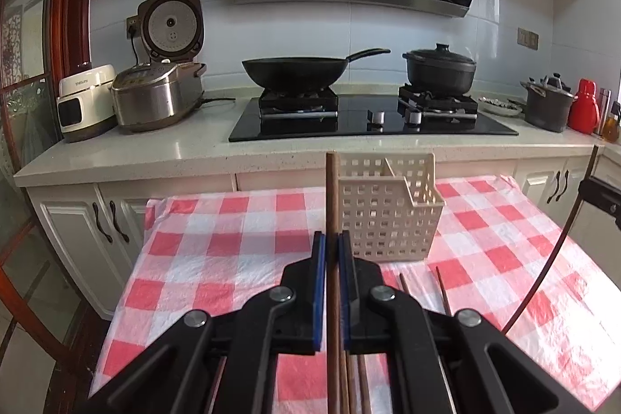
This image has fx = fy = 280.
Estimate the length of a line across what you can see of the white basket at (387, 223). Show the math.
Real span: about 16.1 cm
Edge pixels: (385, 153), (385, 262)
Apparent span = 262 - 153 = 109 px
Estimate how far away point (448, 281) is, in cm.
35.7
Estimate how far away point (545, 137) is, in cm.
71.0
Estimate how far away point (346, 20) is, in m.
0.97
